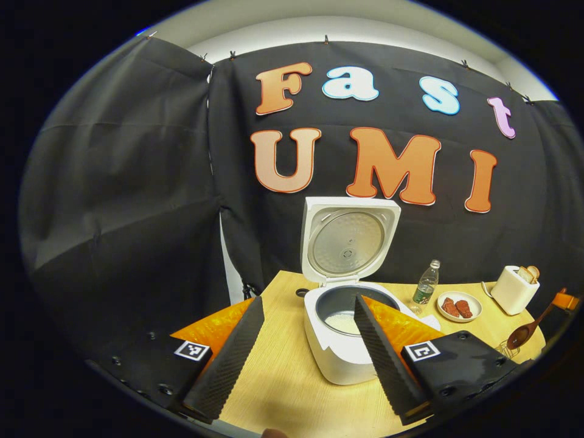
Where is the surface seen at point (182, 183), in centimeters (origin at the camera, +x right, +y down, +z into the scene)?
(-47.0, -17.3, 72.7)

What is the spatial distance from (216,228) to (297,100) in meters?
0.79

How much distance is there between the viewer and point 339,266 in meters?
0.45

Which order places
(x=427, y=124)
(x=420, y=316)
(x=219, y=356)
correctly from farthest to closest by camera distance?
(x=427, y=124), (x=420, y=316), (x=219, y=356)

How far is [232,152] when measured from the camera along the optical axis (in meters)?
0.86

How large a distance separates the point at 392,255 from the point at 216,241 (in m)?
0.84

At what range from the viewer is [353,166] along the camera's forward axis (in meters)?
0.67

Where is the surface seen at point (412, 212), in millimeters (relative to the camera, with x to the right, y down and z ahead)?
(453, -32, 633)

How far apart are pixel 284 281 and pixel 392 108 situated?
2.948 feet

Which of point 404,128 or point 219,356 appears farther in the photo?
point 404,128

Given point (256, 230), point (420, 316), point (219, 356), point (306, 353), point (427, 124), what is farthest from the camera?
point (256, 230)

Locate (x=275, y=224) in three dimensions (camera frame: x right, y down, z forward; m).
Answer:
(-0.078, 0.030, 0.896)

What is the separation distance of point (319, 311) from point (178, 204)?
68.3 centimetres

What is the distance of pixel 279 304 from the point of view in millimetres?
590

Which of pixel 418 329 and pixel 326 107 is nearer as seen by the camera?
pixel 418 329

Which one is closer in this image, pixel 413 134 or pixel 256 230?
pixel 413 134

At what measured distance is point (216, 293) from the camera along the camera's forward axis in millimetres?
944

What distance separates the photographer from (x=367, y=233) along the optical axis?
418 mm

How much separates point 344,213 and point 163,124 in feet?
2.61

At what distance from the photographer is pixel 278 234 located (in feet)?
2.97

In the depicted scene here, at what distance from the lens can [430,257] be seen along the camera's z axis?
0.64 metres

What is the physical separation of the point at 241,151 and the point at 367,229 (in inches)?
28.52

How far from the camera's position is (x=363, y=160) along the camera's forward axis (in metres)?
0.65
